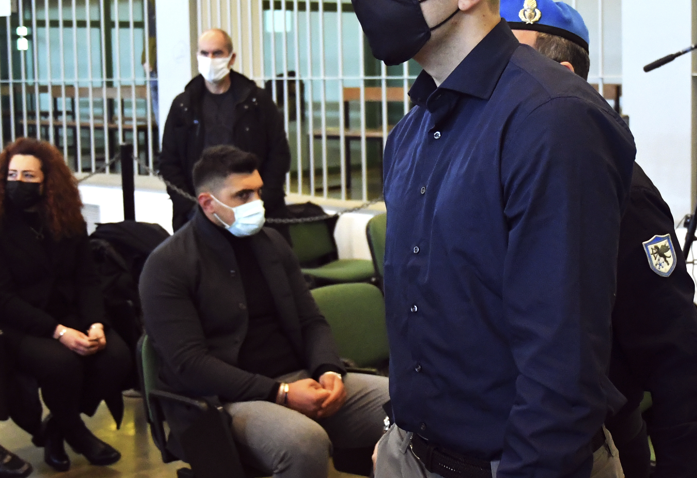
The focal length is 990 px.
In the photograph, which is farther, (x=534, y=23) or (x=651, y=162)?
(x=651, y=162)

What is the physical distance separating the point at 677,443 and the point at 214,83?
4496 mm

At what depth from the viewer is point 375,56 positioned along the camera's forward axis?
5.65ft

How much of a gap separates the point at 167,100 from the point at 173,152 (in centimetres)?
176

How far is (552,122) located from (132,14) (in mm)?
6850

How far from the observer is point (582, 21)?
2.18 meters

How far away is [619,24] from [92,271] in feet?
16.0

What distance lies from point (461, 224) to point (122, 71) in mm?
8901

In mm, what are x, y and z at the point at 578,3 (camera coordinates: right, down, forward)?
(1797, -1834, 7623)

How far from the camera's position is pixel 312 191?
673 cm

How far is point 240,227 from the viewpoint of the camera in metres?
3.54

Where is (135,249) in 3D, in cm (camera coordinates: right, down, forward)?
(-108, 5, 501)

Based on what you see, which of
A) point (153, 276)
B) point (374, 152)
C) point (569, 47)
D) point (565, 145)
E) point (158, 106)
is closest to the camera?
point (565, 145)

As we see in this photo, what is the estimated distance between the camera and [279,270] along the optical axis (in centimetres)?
360

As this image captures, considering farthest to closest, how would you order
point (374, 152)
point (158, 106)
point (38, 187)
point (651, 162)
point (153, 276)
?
point (374, 152) > point (158, 106) > point (651, 162) > point (38, 187) > point (153, 276)

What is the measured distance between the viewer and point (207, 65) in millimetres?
5654

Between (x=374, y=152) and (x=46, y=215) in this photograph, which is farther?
(x=374, y=152)

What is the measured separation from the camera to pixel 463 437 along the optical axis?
4.83 feet

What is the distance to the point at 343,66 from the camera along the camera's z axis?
23.0 ft

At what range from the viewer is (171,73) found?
24.6 ft

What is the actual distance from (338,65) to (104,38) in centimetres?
230

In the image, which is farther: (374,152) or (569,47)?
(374,152)

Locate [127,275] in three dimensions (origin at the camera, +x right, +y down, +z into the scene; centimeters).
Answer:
(-108, 17, 484)
